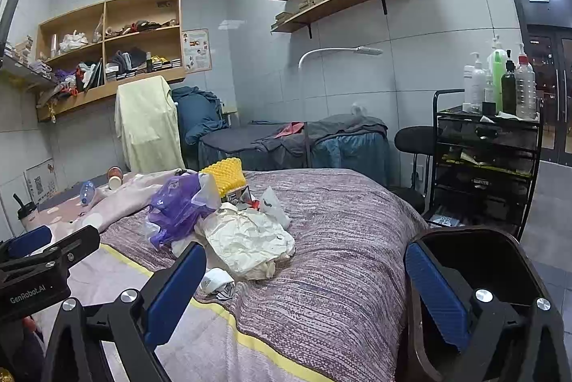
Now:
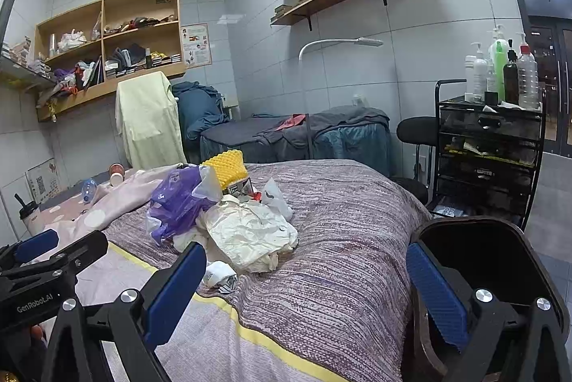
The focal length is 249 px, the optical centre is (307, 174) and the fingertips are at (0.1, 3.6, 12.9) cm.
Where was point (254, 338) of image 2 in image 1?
[251, 344]
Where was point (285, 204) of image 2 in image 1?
[283, 212]
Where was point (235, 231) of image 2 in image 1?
[233, 238]
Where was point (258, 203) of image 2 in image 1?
[257, 211]
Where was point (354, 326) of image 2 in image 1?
[349, 333]
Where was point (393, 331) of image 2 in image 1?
[387, 339]
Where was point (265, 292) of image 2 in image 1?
[262, 299]
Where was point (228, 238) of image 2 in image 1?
[226, 245]
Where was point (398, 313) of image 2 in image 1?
[392, 321]
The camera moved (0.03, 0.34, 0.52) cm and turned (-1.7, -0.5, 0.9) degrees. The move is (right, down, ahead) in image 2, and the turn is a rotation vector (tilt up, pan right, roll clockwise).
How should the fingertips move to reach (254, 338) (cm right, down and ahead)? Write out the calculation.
In image 1: (251, 344)
Lens distortion: too large to triangulate
Depth by eye ≈ 16.2 cm
Right of the camera ≈ -4.1 cm
Down from the camera ≈ 12.9 cm
Offset = (right, down, depth) − fingertips = (-4.1, 12.9, 16.2) − (0.1, 3.6, 12.9) = (-4.2, 9.3, 3.3) cm
Between the fingers? no
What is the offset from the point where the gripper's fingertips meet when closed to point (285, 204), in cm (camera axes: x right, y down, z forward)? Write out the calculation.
In image 1: (283, 212)
Lens distortion: small
With the camera's turn undone = (283, 212) rotated by (1.7, 0.5, -0.9) degrees = (286, 205)
Disparity in x = 286 − 285 = 1 px, too small to triangulate
Depth by eye ≈ 38.4 cm
Right of the camera = (x − centre x) × depth / focal length = (285 − 307) × 38.4 / 249 = -3.4 cm
Down from the camera = (y − centre y) × depth / focal length = (204 − 174) × 38.4 / 249 = 4.6 cm
Offset = (right, down, depth) − fingertips = (-3.4, 4.6, 38.4) − (0.1, 3.6, 12.9) = (-3.5, 1.0, 25.5) cm
Between the fingers? no
